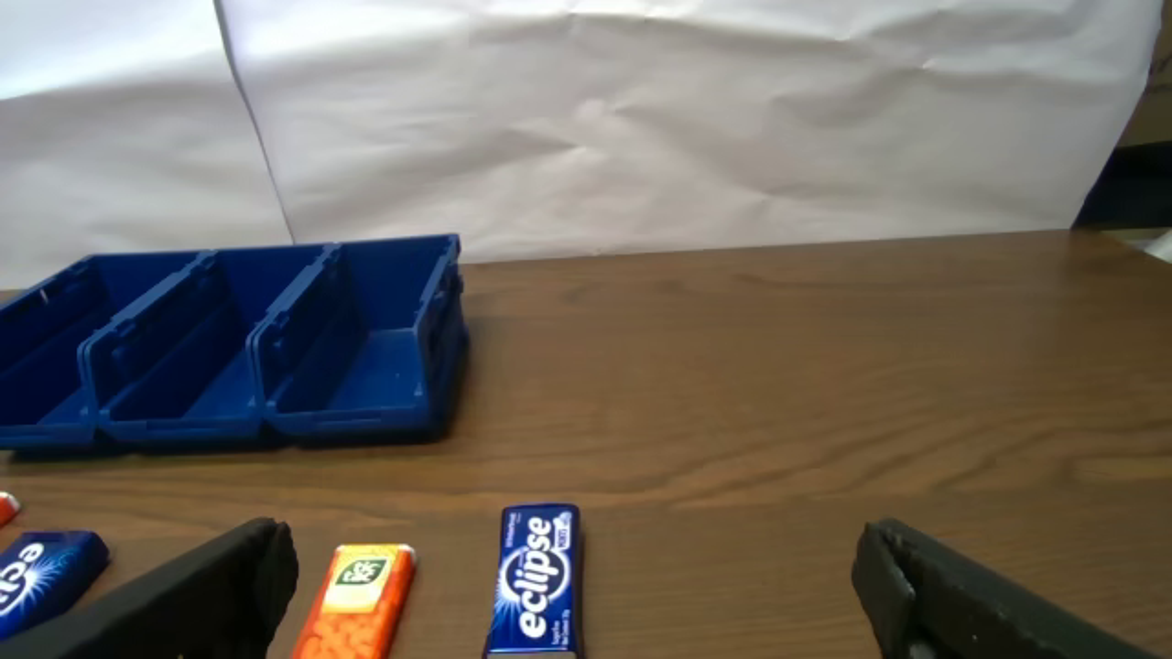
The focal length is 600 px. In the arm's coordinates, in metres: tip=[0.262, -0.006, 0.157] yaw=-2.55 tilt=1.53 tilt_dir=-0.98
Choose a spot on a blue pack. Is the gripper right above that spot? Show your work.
Blue pack: pixel (535, 581)
Spot straight below the gripper: below the picture
Offset right in the picture ≈ -0.032 m
Offset up in the picture ≈ 0.101 m
Picture right, in the arm's axes = (cos(yaw), sin(yaw)) = (cos(-2.55), sin(-2.55)) = (-0.830, -0.558)
Picture up, in the arm's axes = (-sin(yaw), cos(yaw)) = (0.558, -0.830)
Move = offset right × picture right + offset up × picture up = -0.032 × (-0.830, -0.558) + 0.101 × (0.558, -0.830) = (0.083, -0.066) m
New position = tip + move = (0.262, -0.006) + (0.083, -0.066) = (0.345, -0.072) m
Length of the move = √(0.083² + (-0.066)²) = 0.106 m
Lined up (within 0.02 m)? 0.106 ≥ 0.02, so no
